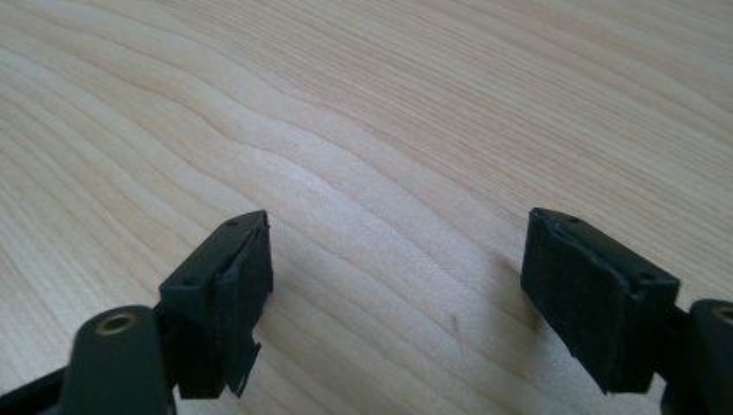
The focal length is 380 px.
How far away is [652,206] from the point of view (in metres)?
0.119

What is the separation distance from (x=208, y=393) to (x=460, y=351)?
61 mm

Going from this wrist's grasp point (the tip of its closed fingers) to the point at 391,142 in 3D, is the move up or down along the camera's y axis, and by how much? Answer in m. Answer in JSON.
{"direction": "up", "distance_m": 0.029}

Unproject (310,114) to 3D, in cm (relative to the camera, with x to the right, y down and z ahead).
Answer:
(-2.0, -3.3, 13.6)

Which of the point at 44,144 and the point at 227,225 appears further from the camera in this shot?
the point at 44,144

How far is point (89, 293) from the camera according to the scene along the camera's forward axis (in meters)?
0.103

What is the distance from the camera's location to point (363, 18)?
16.5 centimetres

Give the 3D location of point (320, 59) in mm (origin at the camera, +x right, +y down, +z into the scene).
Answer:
(-18, -59, 151)

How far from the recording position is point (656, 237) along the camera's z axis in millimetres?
114

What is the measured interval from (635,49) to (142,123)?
0.648ft

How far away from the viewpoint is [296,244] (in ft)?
0.362

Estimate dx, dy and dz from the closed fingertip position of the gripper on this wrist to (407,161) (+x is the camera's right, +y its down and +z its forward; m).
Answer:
(0.005, -0.022, 0.014)

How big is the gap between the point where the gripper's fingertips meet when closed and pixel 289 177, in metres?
0.039

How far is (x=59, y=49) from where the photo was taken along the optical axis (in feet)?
0.502

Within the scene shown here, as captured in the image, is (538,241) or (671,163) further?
(671,163)

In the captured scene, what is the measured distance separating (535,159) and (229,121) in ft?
0.353

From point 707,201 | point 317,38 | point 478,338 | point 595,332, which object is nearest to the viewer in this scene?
point 595,332

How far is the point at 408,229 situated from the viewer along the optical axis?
11.4cm

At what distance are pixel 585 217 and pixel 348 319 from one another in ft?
0.261

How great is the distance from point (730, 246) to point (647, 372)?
3.25 inches

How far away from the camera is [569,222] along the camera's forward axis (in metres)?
0.080

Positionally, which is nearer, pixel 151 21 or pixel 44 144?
pixel 44 144

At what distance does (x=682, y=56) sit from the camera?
15.4cm

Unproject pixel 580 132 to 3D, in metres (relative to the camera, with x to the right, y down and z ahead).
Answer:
(0.077, -0.027, 0.134)

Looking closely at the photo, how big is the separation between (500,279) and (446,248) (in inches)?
0.67

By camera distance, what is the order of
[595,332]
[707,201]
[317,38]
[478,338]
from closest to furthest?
[595,332] → [478,338] → [707,201] → [317,38]

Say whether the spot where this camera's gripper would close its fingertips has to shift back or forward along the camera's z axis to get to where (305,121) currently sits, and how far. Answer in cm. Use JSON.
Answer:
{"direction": "forward", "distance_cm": 2.2}
